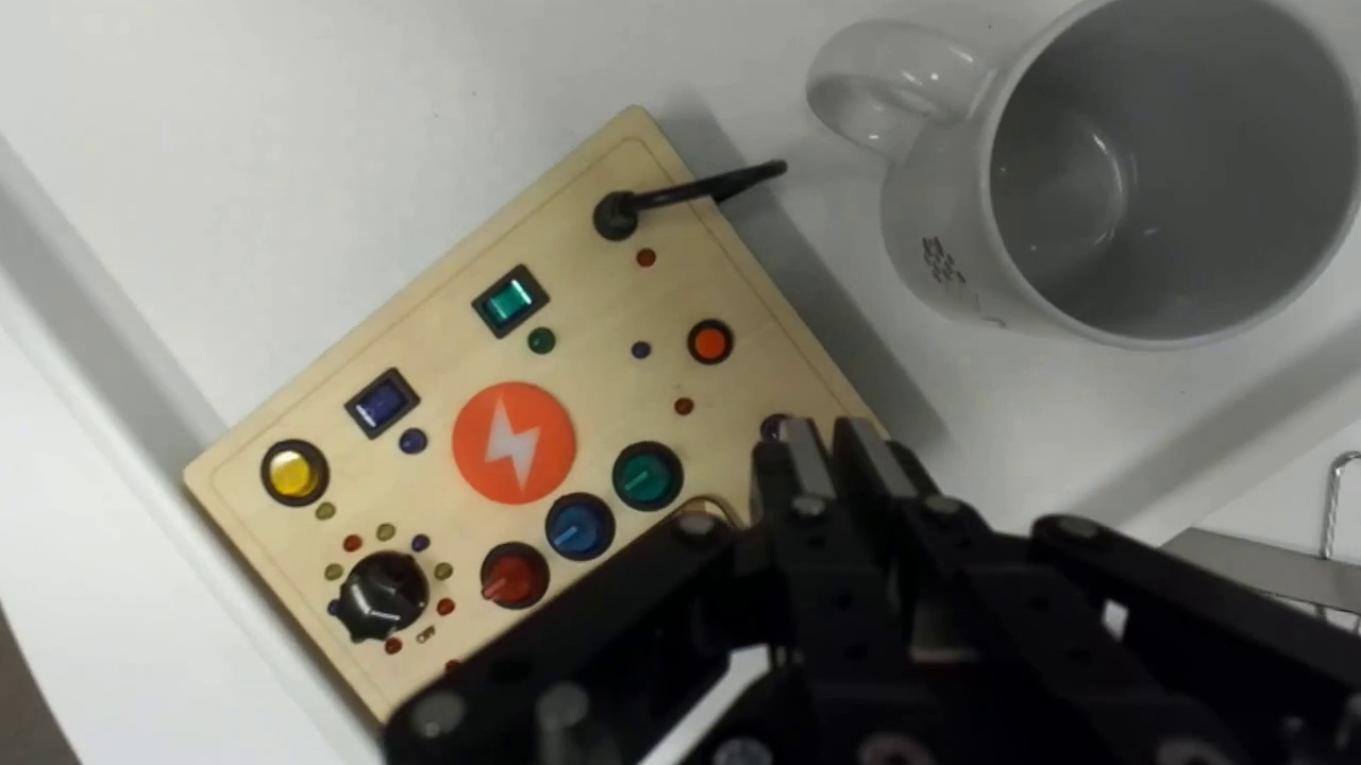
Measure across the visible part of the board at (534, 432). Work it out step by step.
Actual size ≈ 19.5 cm
Edges: (292, 613), (758, 265)
Size in pixels = √((758 − 292)² + (613 − 265)²) = 582 px
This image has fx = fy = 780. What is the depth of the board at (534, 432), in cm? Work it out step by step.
Distance from the camera = focal length × actual size ÷ size in pixels = 780 × 19.5 ÷ 582 = 26.1 cm
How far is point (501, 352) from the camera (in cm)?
25.0
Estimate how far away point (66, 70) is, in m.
0.272
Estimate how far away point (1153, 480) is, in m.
0.255
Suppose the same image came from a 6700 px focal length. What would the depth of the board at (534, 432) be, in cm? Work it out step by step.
Distance from the camera = focal length × actual size ÷ size in pixels = 6700 × 19.5 ÷ 582 = 224.5 cm
